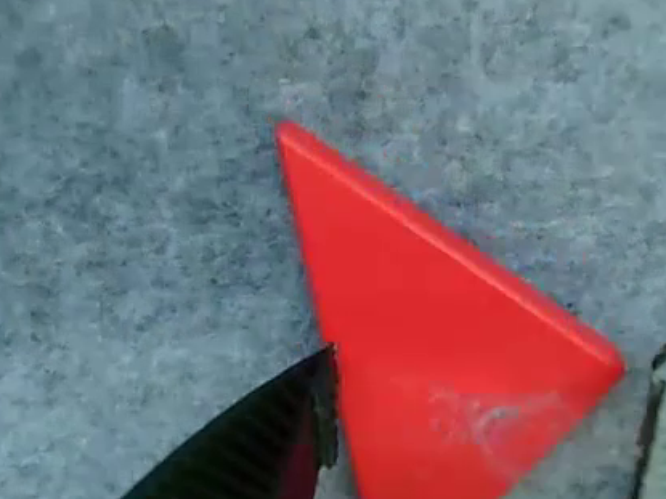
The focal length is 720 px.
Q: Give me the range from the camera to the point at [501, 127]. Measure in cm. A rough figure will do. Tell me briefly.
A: 11 centimeters or so.
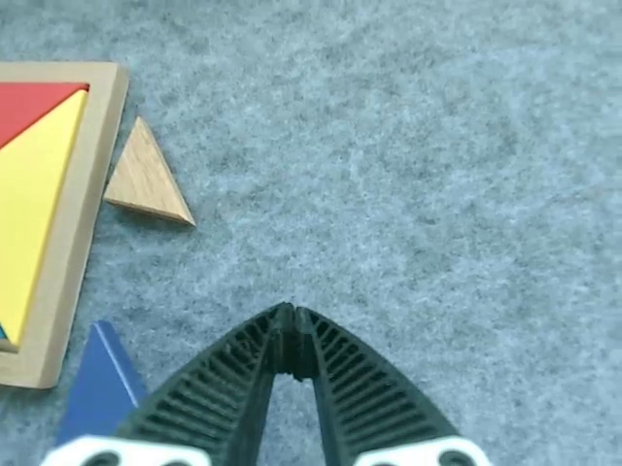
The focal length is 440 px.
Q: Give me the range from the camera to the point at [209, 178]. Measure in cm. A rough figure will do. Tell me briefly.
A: 16 centimeters or so.
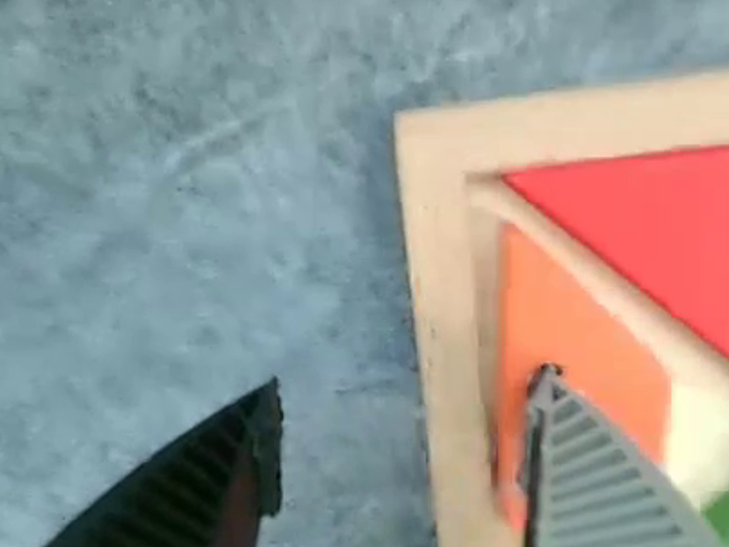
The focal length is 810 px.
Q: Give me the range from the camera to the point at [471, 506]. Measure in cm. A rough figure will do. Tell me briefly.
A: 13 centimeters or so.
